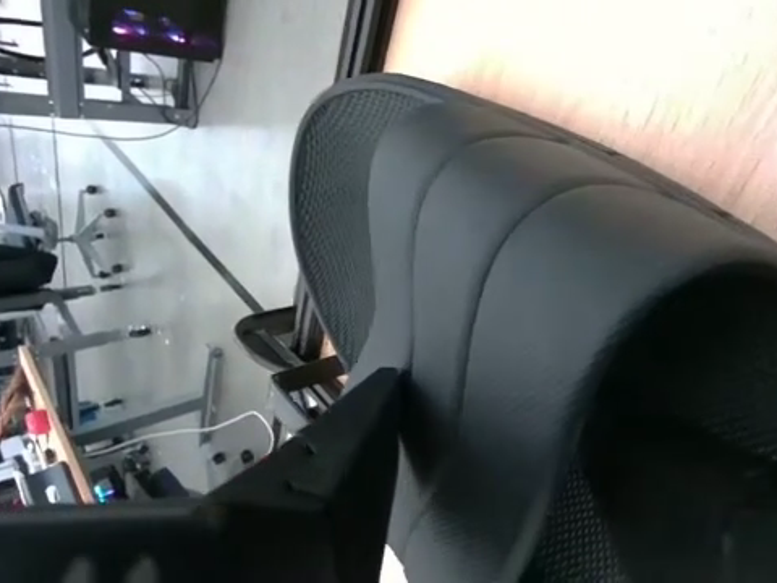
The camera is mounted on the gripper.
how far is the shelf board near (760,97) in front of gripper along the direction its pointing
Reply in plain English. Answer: Looking down the gripper's axis, the fingertips are behind the shelf board near (760,97) by 138 millimetres.
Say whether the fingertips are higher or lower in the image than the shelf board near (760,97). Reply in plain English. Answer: The fingertips are lower in the image.
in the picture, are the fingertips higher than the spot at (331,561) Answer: Yes.
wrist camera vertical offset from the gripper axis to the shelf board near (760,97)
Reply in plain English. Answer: The vertical component of the shelf board near (760,97)'s offset from the gripper axis, in the wrist image, is 59 millimetres up.
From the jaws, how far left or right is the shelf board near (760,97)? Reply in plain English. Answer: Taken left-right from the claw, the shelf board near (760,97) is located 125 millimetres to the right.
